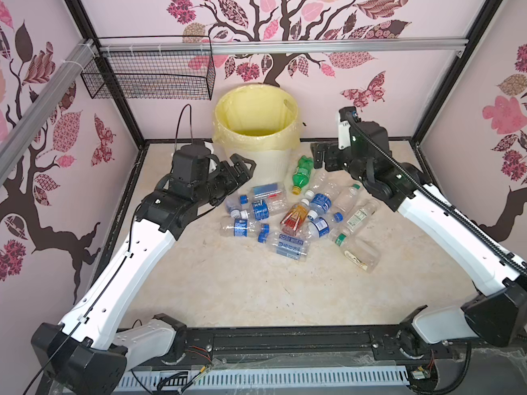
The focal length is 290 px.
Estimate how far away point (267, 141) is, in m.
0.84
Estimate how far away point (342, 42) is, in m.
0.96
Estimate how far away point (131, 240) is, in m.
0.46
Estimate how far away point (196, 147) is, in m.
0.56
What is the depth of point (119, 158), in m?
1.07
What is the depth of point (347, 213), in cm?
97.2
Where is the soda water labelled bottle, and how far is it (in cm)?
(291, 247), 87.4 cm
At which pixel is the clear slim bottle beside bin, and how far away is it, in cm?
(233, 204), 101.2 cm
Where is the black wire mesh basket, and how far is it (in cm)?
(97, 90), 90.0 cm
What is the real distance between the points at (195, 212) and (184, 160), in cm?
10.0
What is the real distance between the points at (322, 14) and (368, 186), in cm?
60.3
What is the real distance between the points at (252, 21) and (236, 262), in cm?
74.8
